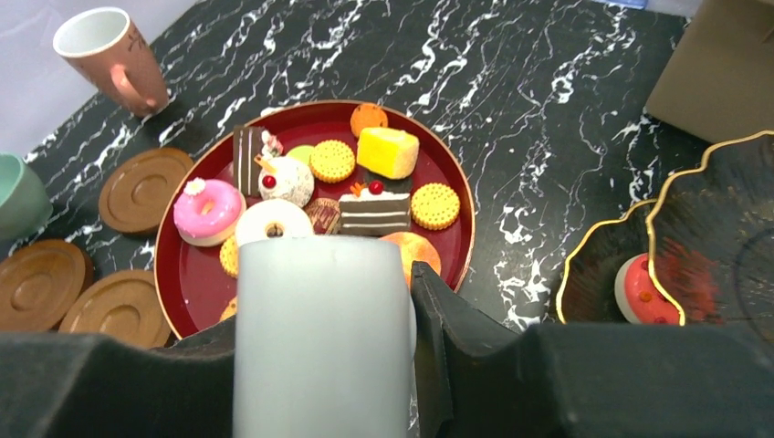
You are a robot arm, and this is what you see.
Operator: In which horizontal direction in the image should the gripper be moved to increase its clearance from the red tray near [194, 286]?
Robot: Right
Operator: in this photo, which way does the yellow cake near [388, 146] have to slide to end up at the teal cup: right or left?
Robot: Left
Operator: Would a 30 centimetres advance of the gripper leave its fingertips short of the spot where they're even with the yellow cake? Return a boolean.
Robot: False
